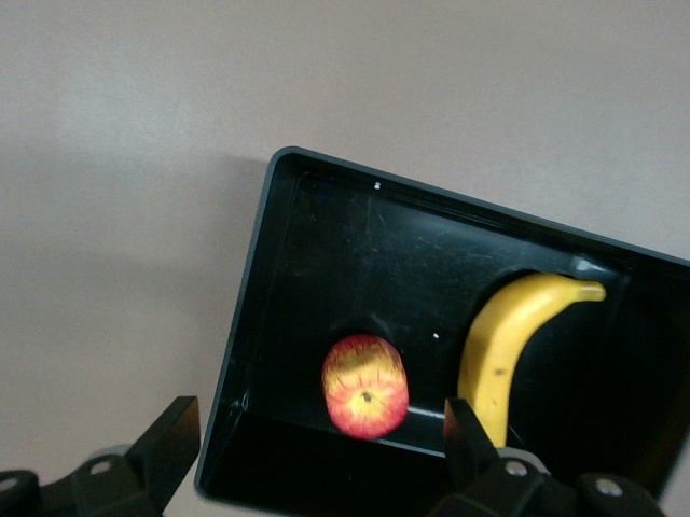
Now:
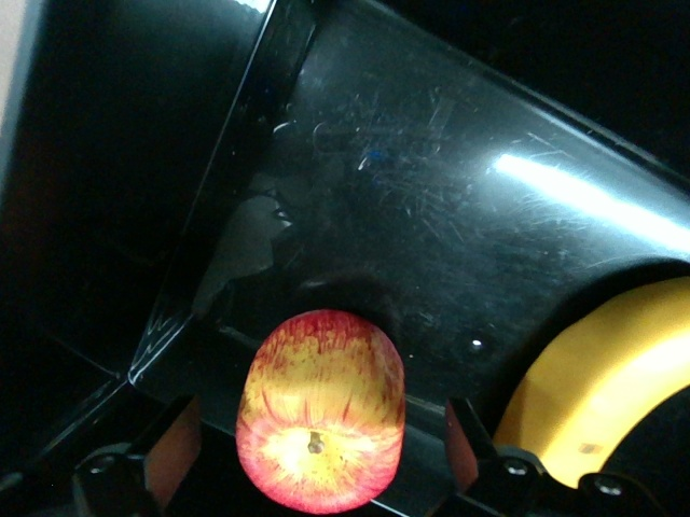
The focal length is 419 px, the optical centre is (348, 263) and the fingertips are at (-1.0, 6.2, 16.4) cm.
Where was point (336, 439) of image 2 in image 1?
[376, 392]
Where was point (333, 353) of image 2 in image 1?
[365, 353]
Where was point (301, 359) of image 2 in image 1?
[350, 360]
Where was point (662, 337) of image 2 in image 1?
[523, 302]
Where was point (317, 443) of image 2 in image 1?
[368, 397]
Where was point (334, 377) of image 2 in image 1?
[369, 362]
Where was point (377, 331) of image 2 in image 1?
[382, 339]
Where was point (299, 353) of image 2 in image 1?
[348, 358]
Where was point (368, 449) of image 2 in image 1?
[392, 393]
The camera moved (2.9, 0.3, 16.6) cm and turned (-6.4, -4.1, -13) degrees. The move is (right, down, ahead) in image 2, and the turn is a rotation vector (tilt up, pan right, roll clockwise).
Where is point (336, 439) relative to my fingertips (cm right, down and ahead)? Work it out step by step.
Match in image 1: (376, 392)
Lens distortion: small
With the camera's turn undone = (376, 392) rotated by (6.4, 4.1, 13) degrees = (381, 349)
Shift in y = 349 - 439 = -90 px
Pixels from centre = 349 - 263 = 86 px
Depth = (focal length * move down - pixels from centre * move ahead) / shift = (419 * 0.3 - 86 * 16.6) / (-90) = (125.7 - 1427.6) / (-90) = -1301.9 / (-90) = 14.5 cm
Right of the camera = (x - centre x) * depth / focal length = (336 - 348) * 14.5 / 419 = -0.4 cm
Down from the camera = (y - centre y) * depth / focal length = (439 - 263) * 14.5 / 419 = 6.1 cm
Offset = (right, down, depth) - fingertips = (-0.4, 6.1, 14.5) - (-1.0, 6.2, 16.4) = (0.6, -0.1, -1.9) cm
Is that point where the fingertips would close? yes
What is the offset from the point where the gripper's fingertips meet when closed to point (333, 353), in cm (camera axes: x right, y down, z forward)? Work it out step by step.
Match in image 1: (365, 353)
Lens distortion: small
With the camera's turn undone = (365, 353) rotated by (6.4, 4.1, 13) degrees = (379, 310)
Shift in x = 379 - 333 = 46 px
Pixels from centre = 379 - 348 = 31 px
Depth = (focal length * move right - pixels from centre * move ahead) / shift = (419 * 2.9 - 31 * 16.6) / 46 = (1215.1 - 514.6) / 46 = 700.5 / 46 = 15.2 cm
Right of the camera = (x - centre x) * depth / focal length = (333 - 348) * 15.2 / 419 = -0.5 cm
Down from the camera = (y - centre y) * depth / focal length = (353 - 263) * 15.2 / 419 = 3.3 cm
Offset = (right, down, depth) - fingertips = (-0.5, 3.3, 15.2) - (-1.0, 6.2, 16.4) = (0.5, -2.9, -1.2) cm
Is that point where the fingertips would close? no
